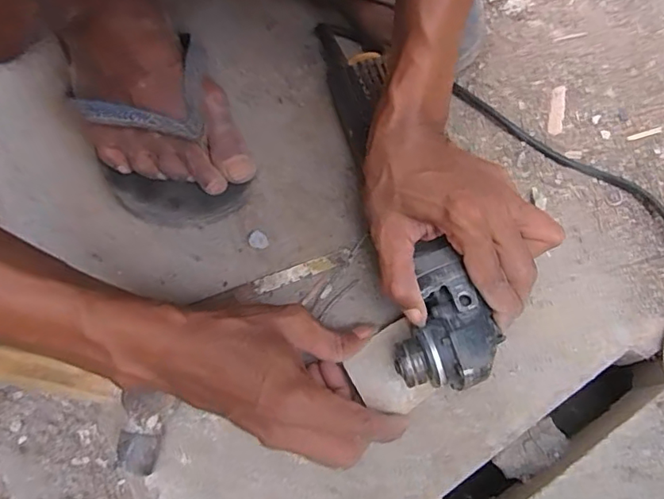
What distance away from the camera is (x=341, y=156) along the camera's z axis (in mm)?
454

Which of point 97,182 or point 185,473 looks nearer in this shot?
point 185,473

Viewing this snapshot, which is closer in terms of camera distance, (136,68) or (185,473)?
(185,473)

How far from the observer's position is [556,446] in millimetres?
393

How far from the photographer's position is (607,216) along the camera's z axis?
0.395 metres

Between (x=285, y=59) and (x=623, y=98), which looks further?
(x=285, y=59)

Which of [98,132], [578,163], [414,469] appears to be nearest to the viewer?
[414,469]

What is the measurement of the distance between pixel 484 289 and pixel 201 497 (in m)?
0.238

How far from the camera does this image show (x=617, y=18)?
44.2cm

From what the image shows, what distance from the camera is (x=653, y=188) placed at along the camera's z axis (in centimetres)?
38.9

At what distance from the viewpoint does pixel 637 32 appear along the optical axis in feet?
1.418

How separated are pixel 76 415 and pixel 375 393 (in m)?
0.221

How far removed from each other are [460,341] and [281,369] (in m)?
0.106

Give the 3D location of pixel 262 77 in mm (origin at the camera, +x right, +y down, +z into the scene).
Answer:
(-56, -151, 487)

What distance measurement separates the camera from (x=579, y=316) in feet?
1.237

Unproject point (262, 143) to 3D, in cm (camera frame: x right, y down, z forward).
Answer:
(-5.4, -8.9, 46.7)

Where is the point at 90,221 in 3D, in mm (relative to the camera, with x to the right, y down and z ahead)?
(-185, -23, 464)

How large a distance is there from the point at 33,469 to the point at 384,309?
0.269m

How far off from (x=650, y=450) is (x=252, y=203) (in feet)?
1.134

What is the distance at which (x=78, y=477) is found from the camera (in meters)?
0.416

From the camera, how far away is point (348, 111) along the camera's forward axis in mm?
418

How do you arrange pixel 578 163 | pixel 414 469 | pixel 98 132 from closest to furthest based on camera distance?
pixel 414 469 → pixel 578 163 → pixel 98 132

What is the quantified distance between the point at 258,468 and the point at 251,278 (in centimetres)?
13.6
